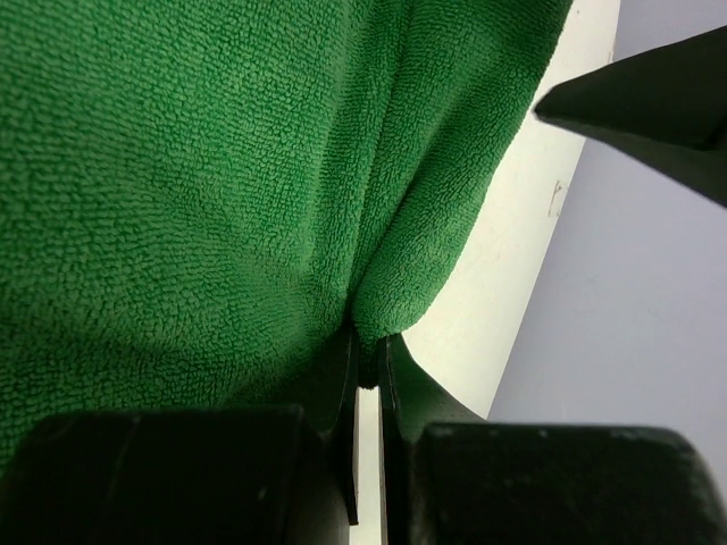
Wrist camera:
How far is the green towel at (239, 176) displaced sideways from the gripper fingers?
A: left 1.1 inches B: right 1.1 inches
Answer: A
